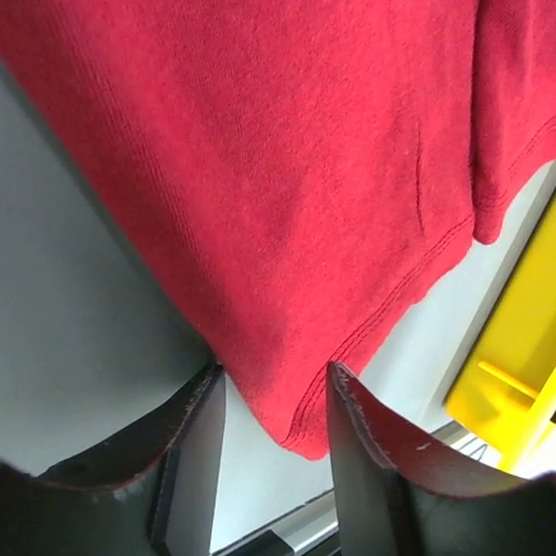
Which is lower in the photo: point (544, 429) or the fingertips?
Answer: Point (544, 429)
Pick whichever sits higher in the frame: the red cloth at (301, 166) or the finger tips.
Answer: The red cloth at (301, 166)
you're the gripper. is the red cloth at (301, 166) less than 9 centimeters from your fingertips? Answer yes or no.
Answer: Yes
